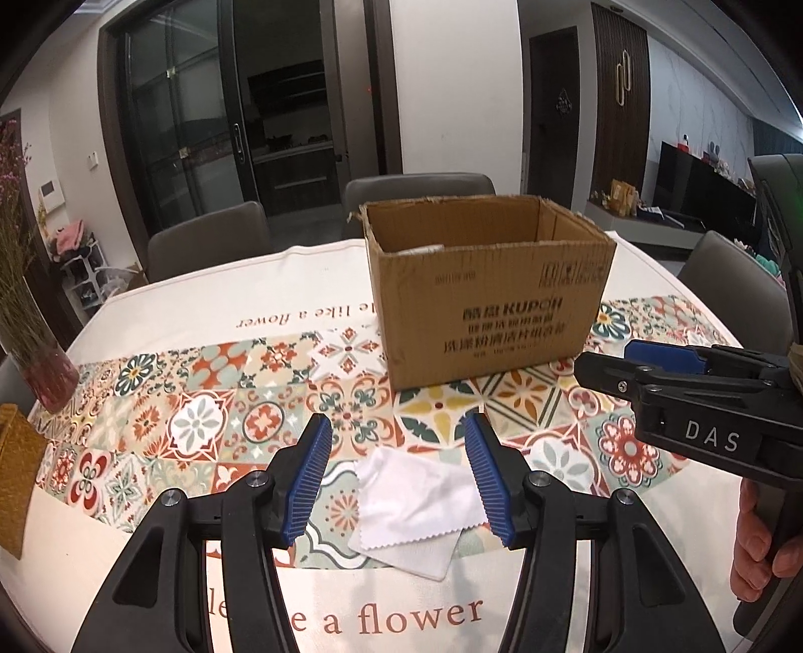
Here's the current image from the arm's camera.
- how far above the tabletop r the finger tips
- ~134 mm
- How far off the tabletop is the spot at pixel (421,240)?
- ~98 mm
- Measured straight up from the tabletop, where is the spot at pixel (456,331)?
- ~73 mm
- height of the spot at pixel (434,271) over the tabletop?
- ~134 mm
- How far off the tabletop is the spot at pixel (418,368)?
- ~33 mm
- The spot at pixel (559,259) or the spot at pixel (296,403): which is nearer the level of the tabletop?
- The spot at pixel (296,403)
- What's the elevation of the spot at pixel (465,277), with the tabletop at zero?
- ~126 mm
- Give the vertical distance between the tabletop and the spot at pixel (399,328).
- ~86 mm
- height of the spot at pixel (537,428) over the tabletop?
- ~0 mm
